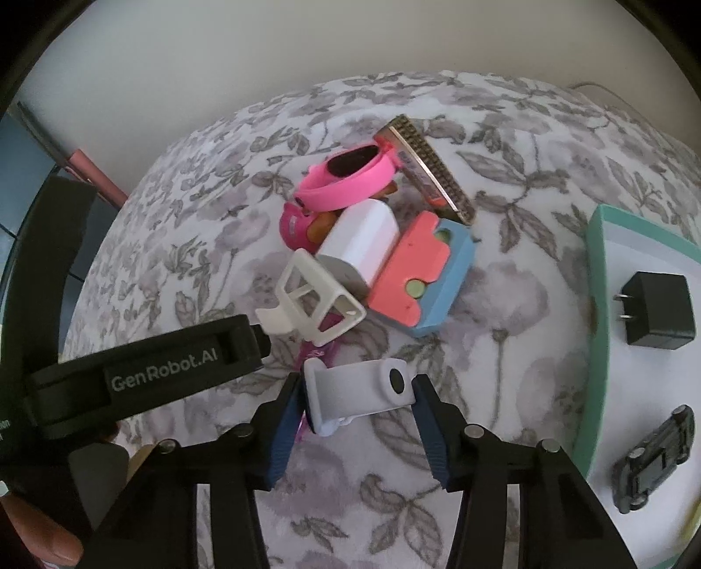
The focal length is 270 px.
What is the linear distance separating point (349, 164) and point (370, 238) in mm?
62

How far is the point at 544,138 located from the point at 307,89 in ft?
1.24

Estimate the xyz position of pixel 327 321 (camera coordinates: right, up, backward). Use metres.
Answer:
(-0.016, -0.008, -0.157)

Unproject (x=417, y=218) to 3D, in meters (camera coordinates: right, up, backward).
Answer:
(0.037, 0.054, -0.152)

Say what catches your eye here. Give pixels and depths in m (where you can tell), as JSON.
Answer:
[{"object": "white plastic bracket", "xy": [360, 389], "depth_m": 0.090}, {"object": "dark toy car", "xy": [653, 460]}, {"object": "teal-rimmed white tray", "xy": [595, 279]}, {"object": "floral blanket", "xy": [503, 307], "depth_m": 0.136}, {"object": "black plug adapter", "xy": [656, 310]}, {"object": "harmonica", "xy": [429, 170], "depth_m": 0.132}]

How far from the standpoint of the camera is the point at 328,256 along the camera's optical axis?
0.443 feet

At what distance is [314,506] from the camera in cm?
12.6

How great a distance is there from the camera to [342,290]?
131 mm

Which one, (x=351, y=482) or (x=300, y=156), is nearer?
(x=351, y=482)

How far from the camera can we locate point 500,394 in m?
0.12

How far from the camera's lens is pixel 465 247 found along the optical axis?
139mm

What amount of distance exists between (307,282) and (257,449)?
4.14 inches

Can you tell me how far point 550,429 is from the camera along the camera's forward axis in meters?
0.10

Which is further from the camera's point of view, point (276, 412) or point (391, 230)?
point (391, 230)

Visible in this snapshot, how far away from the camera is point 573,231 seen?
0.438 ft

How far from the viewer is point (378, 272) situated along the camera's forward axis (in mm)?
145

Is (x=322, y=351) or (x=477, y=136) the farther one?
(x=477, y=136)

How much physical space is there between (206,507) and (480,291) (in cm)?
24.6
